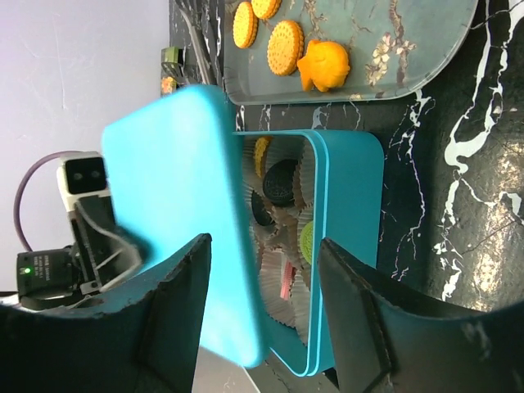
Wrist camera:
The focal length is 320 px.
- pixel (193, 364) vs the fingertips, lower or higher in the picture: lower
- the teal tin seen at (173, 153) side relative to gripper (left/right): left
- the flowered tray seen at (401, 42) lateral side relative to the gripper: right
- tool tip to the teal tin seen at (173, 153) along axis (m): 0.08
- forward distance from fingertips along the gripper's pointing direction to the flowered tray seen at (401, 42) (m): 0.12
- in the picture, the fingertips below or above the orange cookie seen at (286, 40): below
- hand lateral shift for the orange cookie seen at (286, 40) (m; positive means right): +0.02
